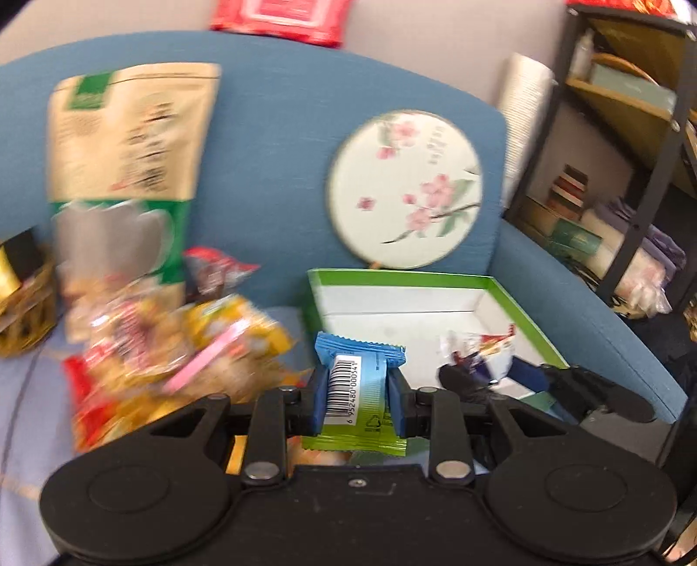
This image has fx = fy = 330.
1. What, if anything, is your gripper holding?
I am holding a small blue-and-green packet with a barcode on it.
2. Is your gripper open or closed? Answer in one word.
Closed
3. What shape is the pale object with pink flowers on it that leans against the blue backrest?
It is round, like a flat disc.
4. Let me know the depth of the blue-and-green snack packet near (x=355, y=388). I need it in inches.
5.2 inches
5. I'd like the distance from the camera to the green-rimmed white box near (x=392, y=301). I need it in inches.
17.1 inches
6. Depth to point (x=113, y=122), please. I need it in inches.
8.4 inches
